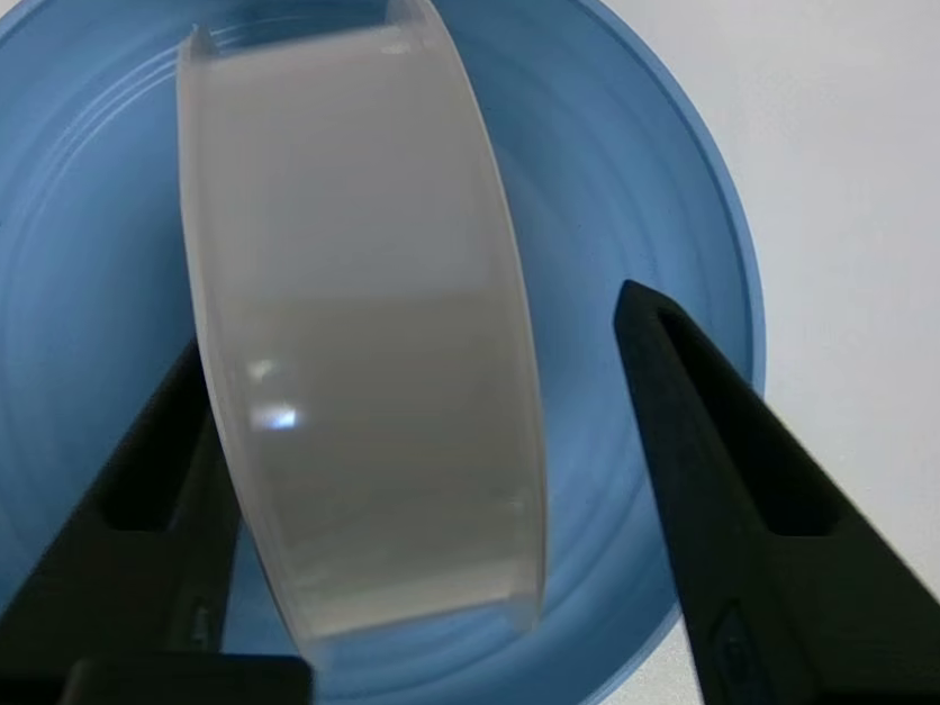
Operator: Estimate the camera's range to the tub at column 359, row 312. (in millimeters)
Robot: 89 mm.
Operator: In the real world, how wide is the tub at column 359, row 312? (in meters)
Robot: 0.041 m.
